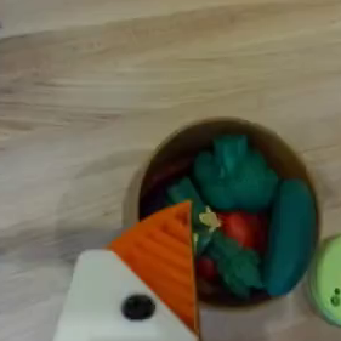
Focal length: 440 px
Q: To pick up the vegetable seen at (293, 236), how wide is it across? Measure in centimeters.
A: 3.4 cm
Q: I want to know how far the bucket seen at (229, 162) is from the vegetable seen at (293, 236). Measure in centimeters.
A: 6.9 cm
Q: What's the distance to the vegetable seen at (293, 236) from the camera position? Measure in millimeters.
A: 308 mm
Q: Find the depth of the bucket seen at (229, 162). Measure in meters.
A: 0.319 m
